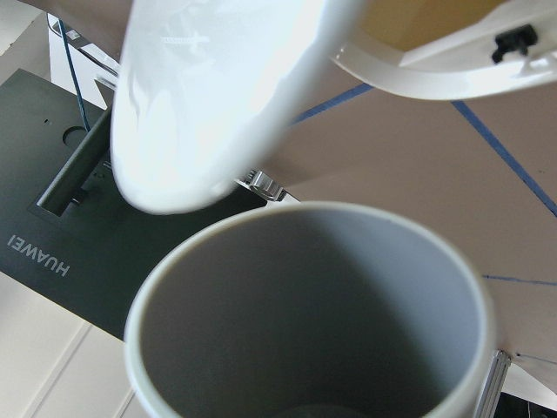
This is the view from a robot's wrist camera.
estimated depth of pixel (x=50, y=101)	28.9 in
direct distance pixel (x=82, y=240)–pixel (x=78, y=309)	4.3 in
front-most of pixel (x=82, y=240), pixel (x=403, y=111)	pixel (x=403, y=111)
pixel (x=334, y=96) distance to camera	16.5 in
